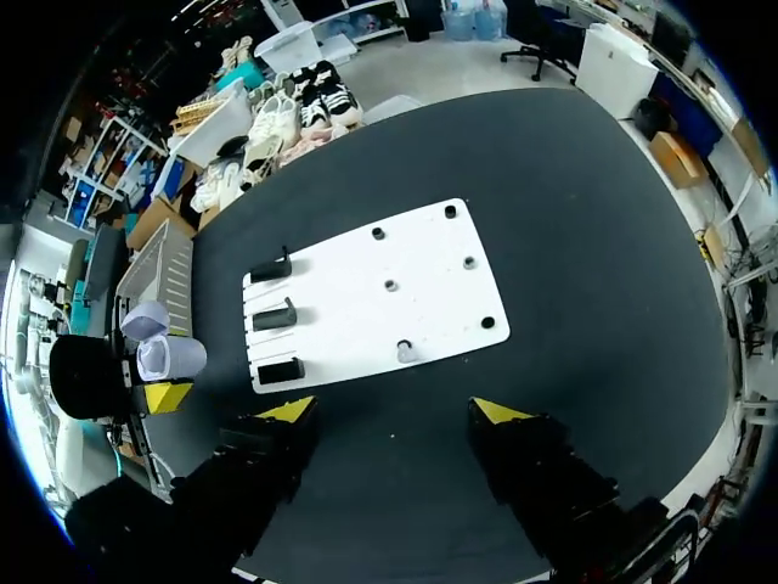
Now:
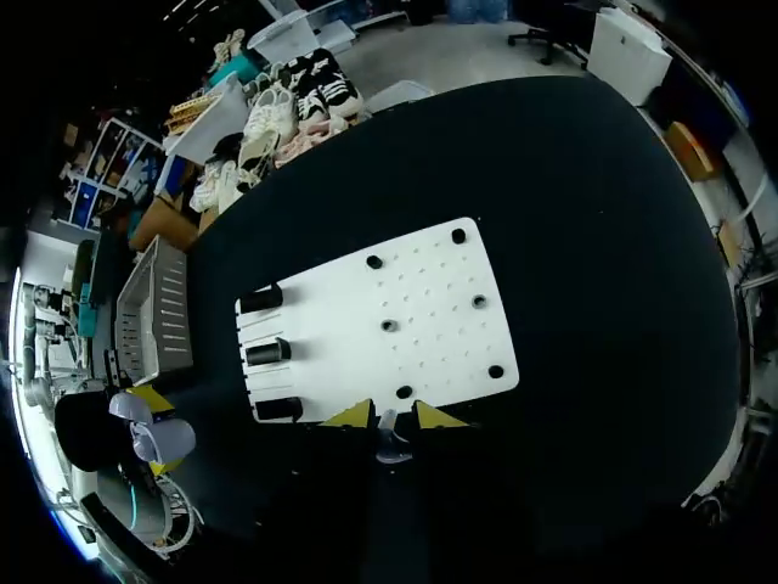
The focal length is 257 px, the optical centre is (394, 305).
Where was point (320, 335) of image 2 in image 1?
[327, 298]
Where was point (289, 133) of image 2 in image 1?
[293, 138]
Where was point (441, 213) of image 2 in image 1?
[435, 195]
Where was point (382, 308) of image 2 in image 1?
[384, 272]
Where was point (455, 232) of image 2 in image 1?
[447, 209]
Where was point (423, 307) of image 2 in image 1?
[421, 269]
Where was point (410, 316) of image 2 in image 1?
[409, 278]
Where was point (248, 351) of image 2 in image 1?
[257, 316]
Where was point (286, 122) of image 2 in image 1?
[289, 128]
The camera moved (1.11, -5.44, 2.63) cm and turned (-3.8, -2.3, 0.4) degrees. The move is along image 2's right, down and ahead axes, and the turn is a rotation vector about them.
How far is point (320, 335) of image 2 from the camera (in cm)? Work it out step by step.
In image 1: (327, 298)
Lens distortion: small
Without the rotation = (327, 298) rotated by (3.8, 2.3, -0.4) degrees = (338, 281)
Shift in y = 281 − 335 = -54 px
Pixels from centre = 281 − 305 = -24 px
Depth = (focal length × move down − pixels from centre × move ahead) ÷ shift = (257 × (-5.44) − (-24) × 2.63) ÷ (-54) = (-1398.08 − (-63.12)) ÷ (-54) = -1334.96 ÷ (-54) = 24.7 cm
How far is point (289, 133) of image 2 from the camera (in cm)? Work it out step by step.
In image 1: (293, 138)
Lens distortion: too large to triangulate
Estimated depth ≈ 62.3 cm
